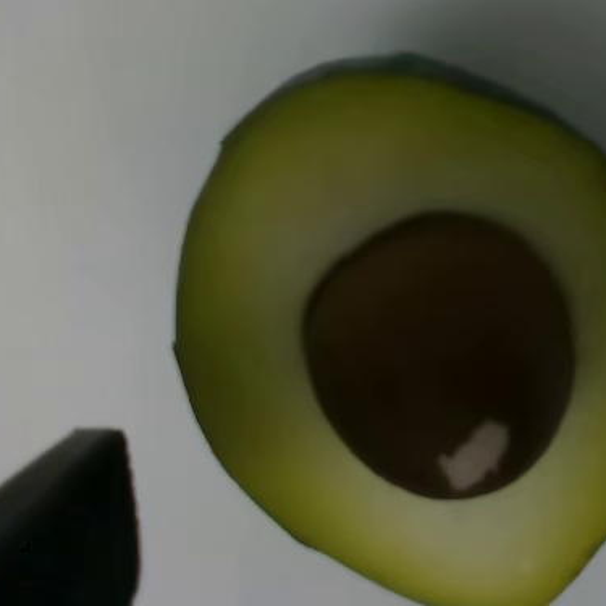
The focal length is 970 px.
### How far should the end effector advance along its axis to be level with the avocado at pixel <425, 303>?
That'd be 0.9 cm.

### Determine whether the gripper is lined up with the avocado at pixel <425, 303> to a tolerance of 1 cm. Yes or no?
no

